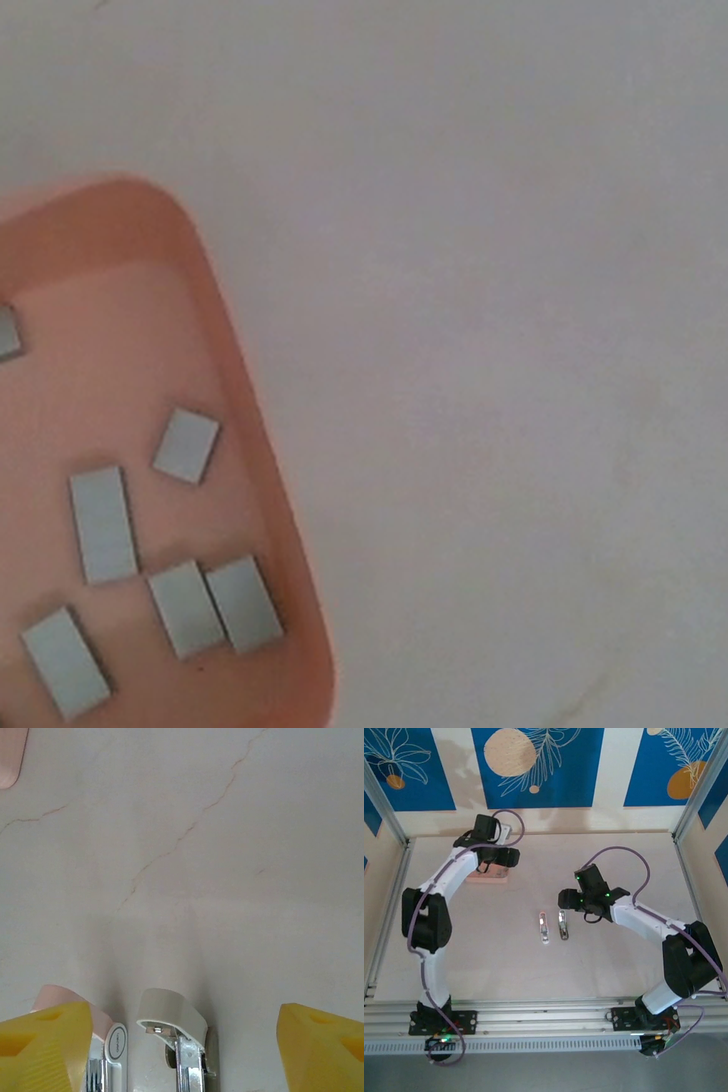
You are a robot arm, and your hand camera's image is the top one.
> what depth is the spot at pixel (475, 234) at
0.255 metres
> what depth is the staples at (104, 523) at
0.231 metres
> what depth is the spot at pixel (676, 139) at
0.263 metres
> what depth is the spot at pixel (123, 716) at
0.227 metres
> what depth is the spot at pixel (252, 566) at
0.233 metres
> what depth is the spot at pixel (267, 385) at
0.245 metres
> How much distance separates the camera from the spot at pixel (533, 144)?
0.261 metres
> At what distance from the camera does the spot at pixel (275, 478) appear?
0.213 metres
